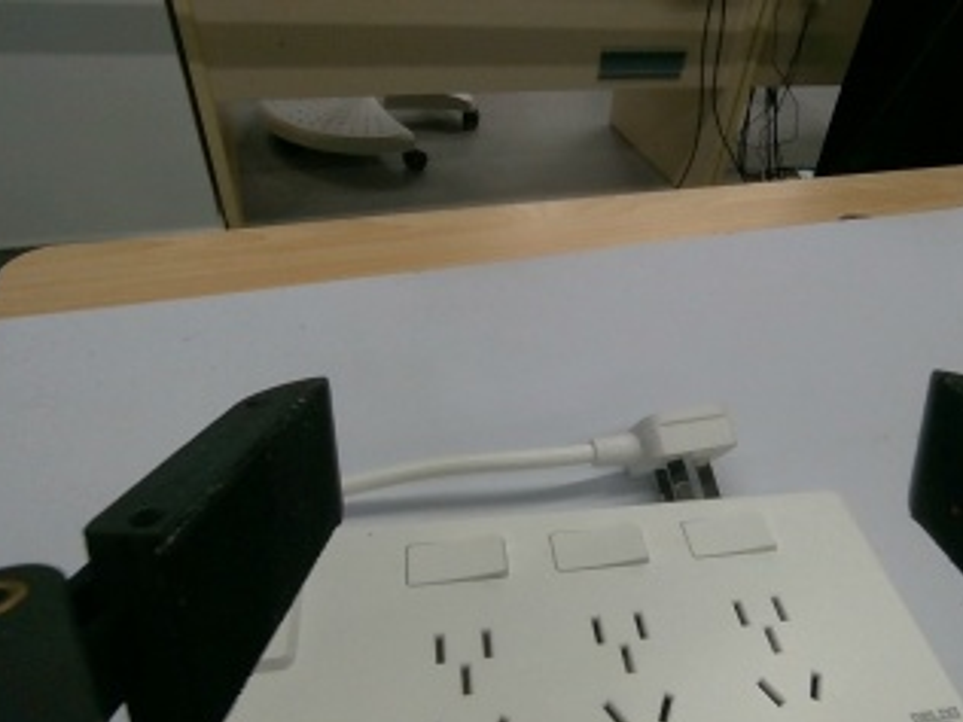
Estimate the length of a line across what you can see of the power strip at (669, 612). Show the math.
True size ≈ 18.0 cm
Edge pixels: (303, 612), (906, 612)
Size in pixels = 906 − 303 = 603 px
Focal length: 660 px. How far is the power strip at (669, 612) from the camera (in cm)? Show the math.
Distance = focal length × true size ÷ size in pixels = 660 × 18.0 ÷ 603 = 19.7 cm
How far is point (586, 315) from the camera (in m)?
0.338
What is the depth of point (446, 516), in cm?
24.1
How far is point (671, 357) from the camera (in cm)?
32.2
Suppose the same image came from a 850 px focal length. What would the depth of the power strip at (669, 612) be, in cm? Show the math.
Distance = focal length × true size ÷ size in pixels = 850 × 18.0 ÷ 603 = 25.4 cm
